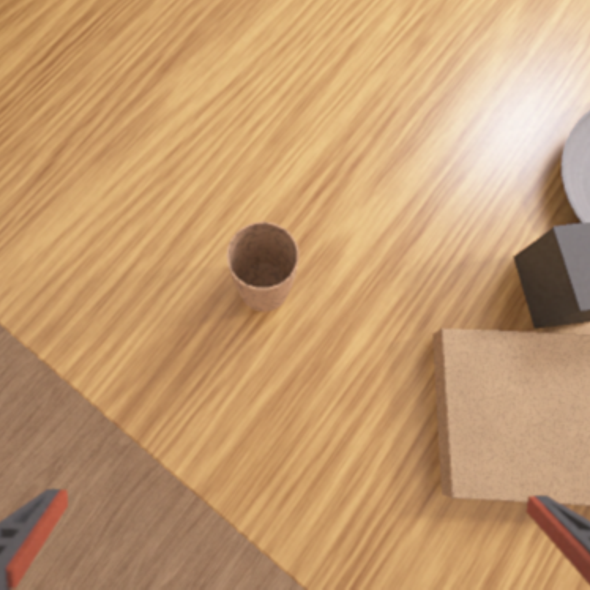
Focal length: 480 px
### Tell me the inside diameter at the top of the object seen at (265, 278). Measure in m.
0.05

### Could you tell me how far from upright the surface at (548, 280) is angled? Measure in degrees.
0

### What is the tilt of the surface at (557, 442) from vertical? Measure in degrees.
90

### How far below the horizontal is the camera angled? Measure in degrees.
74

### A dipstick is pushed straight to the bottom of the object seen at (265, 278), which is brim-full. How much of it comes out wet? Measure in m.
0.07

